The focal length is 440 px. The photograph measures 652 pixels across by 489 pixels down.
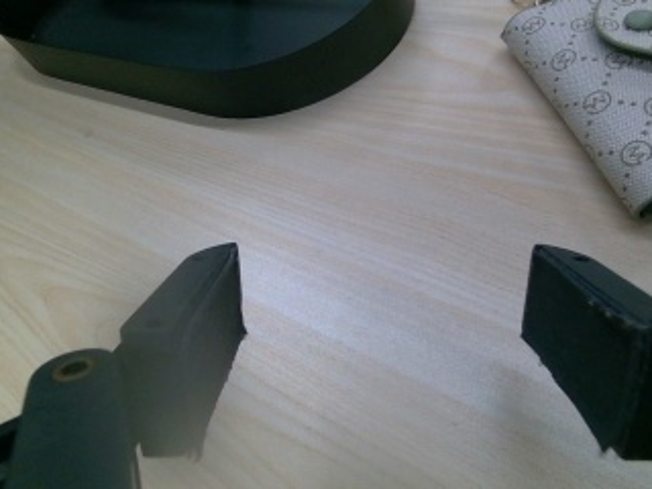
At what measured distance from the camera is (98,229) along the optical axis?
8.22 inches

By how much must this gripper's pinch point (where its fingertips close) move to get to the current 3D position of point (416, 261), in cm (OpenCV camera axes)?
(1.9, 0.0, 4.5)

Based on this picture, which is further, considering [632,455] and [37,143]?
[37,143]

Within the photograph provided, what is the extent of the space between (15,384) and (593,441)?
0.202 meters

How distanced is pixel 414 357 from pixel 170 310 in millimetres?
90

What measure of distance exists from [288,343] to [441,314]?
53 mm

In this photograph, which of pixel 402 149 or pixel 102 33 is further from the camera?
pixel 102 33

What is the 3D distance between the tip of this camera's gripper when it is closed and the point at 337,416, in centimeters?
5.5

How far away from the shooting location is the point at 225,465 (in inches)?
5.47

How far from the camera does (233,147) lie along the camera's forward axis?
0.701 feet

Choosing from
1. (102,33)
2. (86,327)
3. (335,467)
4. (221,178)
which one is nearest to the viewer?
(335,467)

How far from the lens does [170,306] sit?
2.91 inches

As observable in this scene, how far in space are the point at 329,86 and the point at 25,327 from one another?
0.169m

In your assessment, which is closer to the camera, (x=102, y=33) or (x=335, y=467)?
(x=335, y=467)

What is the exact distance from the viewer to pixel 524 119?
0.176 metres

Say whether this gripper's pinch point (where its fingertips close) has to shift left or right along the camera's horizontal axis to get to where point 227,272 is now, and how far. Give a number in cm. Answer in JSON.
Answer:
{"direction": "left", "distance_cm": 3.3}

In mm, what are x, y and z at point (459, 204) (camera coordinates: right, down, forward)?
(50, -15, 165)

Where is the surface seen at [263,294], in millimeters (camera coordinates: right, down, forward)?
(-23, 19, 167)

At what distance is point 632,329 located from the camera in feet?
0.212

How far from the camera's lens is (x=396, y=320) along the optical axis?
148 millimetres

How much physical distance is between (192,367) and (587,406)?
0.229 feet

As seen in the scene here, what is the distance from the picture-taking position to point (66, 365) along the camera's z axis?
0.065 m

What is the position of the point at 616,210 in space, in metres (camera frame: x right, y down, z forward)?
(0.099, -0.012, 0.147)

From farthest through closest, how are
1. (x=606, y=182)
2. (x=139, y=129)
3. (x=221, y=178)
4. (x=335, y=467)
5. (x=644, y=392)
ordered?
(x=139, y=129) → (x=221, y=178) → (x=606, y=182) → (x=335, y=467) → (x=644, y=392)

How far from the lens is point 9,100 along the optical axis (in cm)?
29.4

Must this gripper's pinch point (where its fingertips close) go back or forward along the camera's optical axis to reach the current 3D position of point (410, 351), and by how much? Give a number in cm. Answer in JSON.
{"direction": "forward", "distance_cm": 3.0}

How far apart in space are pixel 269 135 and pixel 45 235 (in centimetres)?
11.8
